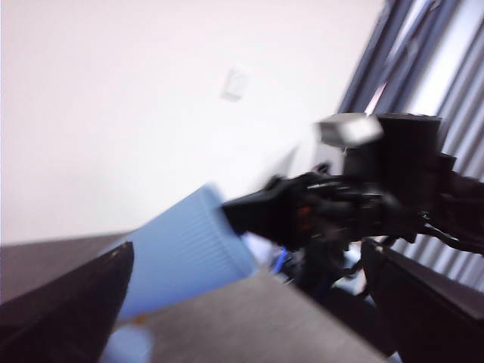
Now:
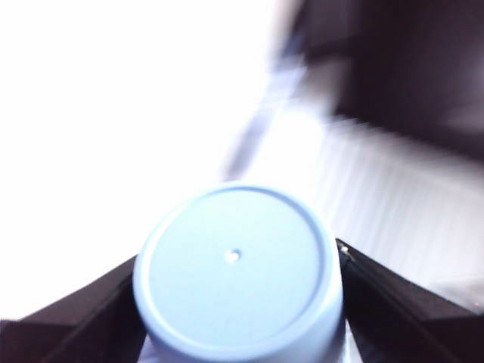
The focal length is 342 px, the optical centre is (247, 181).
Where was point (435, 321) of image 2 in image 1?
on the gripper
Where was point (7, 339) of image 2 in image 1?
on the gripper
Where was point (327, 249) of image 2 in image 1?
moved
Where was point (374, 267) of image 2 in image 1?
on the gripper
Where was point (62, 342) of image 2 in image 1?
on the gripper
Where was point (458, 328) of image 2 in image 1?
on the gripper
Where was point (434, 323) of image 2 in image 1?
on the gripper
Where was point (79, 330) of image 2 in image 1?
on the gripper
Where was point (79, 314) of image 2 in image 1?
on the gripper
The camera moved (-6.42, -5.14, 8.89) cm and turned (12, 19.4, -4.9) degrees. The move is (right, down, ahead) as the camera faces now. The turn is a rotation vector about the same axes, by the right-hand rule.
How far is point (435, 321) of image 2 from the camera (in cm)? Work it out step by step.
Match in image 1: it moves with the camera, so can't triangulate
Depth ≈ 7.5 cm
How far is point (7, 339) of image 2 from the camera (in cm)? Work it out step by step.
Match in image 1: it moves with the camera, so can't triangulate
Depth ≈ 5.6 cm
